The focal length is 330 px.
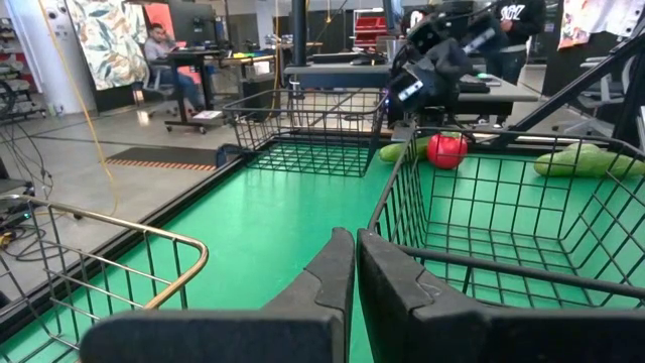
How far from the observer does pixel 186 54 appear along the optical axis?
3602mm

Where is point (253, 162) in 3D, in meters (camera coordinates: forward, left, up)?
(0.671, 0.148, 0.046)

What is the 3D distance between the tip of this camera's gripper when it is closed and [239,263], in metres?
0.29

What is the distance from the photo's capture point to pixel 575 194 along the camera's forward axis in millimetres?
499

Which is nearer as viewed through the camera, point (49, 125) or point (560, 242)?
point (560, 242)

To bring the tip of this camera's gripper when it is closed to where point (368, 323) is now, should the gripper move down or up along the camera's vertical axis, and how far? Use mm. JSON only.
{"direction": "down", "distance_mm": 19}

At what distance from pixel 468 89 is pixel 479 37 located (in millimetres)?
624

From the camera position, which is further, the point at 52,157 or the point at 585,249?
the point at 52,157

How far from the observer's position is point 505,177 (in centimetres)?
56.2

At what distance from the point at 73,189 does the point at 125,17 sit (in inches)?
147.11

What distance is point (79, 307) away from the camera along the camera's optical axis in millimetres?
317

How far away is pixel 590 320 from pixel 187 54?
163.64 inches

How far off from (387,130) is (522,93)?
553mm

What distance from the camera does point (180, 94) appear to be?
4044 millimetres

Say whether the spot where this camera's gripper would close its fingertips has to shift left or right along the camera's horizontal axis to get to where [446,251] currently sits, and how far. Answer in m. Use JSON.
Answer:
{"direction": "right", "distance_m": 0.131}

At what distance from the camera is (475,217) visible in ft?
1.46

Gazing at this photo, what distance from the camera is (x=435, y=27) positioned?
526 millimetres

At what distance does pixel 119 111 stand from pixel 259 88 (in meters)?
2.81

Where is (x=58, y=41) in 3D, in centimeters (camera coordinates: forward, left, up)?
(476.2, 392.9, 211.1)

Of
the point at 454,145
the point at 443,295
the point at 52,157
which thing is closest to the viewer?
the point at 443,295

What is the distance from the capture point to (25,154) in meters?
3.51

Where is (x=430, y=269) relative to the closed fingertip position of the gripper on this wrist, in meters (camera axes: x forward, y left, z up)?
(0.240, -0.103, -0.072)

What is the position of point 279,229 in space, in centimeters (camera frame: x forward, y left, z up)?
(43.6, 6.1, -5.9)

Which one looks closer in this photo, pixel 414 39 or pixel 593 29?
pixel 414 39

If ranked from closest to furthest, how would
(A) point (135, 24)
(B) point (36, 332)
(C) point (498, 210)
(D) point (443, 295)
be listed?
1. (D) point (443, 295)
2. (B) point (36, 332)
3. (C) point (498, 210)
4. (A) point (135, 24)

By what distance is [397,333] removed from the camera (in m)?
0.07

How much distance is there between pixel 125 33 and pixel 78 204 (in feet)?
12.94
